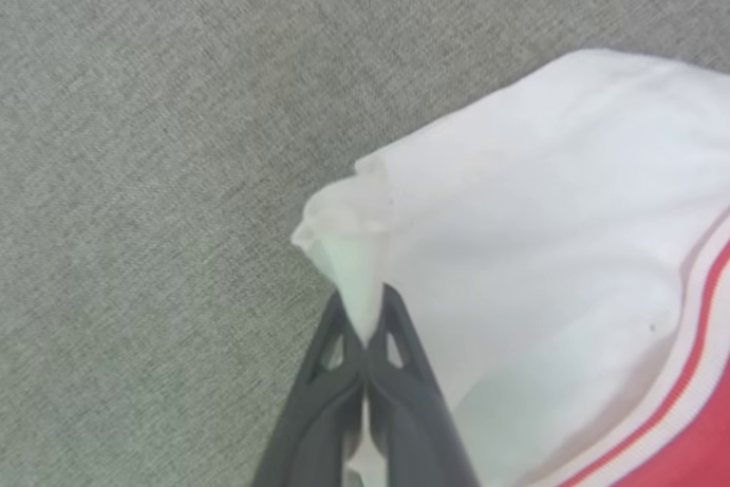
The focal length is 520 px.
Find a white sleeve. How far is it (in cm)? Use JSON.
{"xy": [558, 206], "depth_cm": 13.9}
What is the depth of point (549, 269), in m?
0.137
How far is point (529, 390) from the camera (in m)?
0.137
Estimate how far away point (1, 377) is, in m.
0.145
